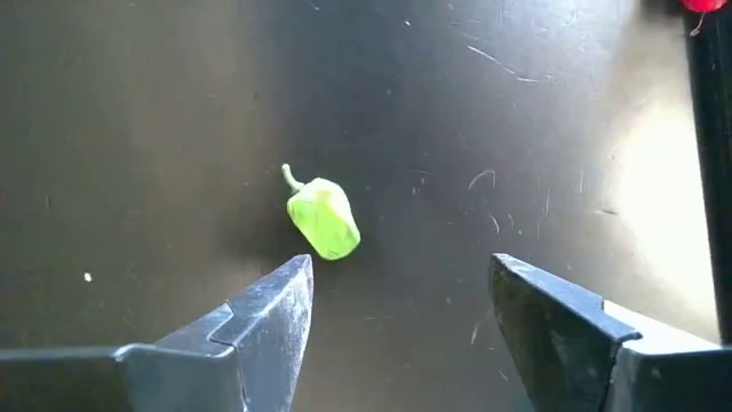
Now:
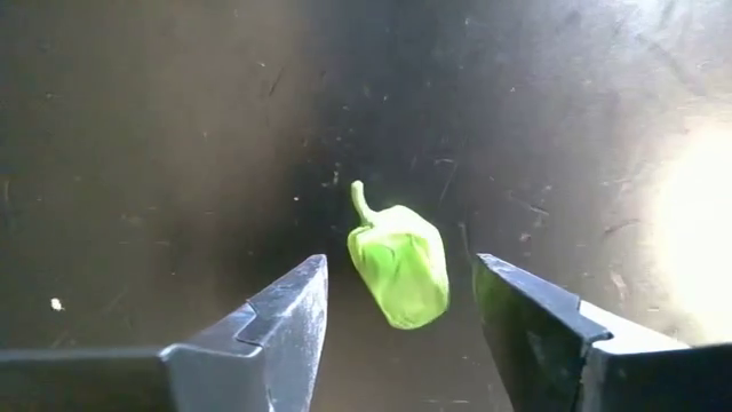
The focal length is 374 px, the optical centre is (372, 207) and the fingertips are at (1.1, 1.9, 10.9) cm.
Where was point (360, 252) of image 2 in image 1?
[290, 208]
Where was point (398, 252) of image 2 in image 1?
[315, 204]
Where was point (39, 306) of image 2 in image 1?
[75, 278]
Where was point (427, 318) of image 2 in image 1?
[346, 251]
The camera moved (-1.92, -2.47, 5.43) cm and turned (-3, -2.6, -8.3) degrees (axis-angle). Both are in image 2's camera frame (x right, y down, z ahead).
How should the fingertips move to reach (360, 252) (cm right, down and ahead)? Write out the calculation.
In image 1: (290, 208)
Lens distortion: small
With the camera's turn undone = (290, 208) rotated by (3, 2.6, 8.3) degrees = (310, 178)
Parallax in y = 178 - 252 = -74 px
Pixels from centre = 178 - 207 = -29 px
Depth = (focal length * move down - pixels from centre * move ahead) / parallax = (374 * (-2.47) - (-29) * 5.43) / (-74) = (-923.78 - (-157.47)) / (-74) = -766.31 / (-74) = 10.4 cm
Right of the camera = (x - centre x) * depth / focal length = (360 - 372) * 10.4 / 374 = -0.3 cm
Down from the camera = (y - centre y) * depth / focal length = (252 - 207) * 10.4 / 374 = 1.3 cm
Offset = (right, down, depth) - fingertips = (-0.3, 1.3, 10.4) - (1.1, 1.9, 10.9) = (-1.4, -0.6, -0.5) cm
Would closing now pinch that exact spot? yes
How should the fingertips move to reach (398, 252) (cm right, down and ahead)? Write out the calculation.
In image 1: (315, 204)
Lens distortion: small
With the camera's turn undone = (315, 204) rotated by (3, 2.6, 8.3) degrees = (335, 178)
Parallax in y = 178 - 252 = -74 px
Pixels from centre = 178 - 207 = -29 px
Depth = (focal length * move down - pixels from centre * move ahead) / parallax = (374 * (-2.47) - (-29) * 5.43) / (-74) = (-923.78 - (-157.47)) / (-74) = -766.31 / (-74) = 10.4 cm
Right of the camera = (x - centre x) * depth / focal length = (398 - 372) * 10.4 / 374 = 0.7 cm
Down from the camera = (y - centre y) * depth / focal length = (252 - 207) * 10.4 / 374 = 1.3 cm
Offset = (right, down, depth) - fingertips = (0.7, 1.3, 10.4) - (1.1, 1.9, 10.9) = (-0.4, -0.6, -0.5) cm
Would closing now pinch that exact spot? yes
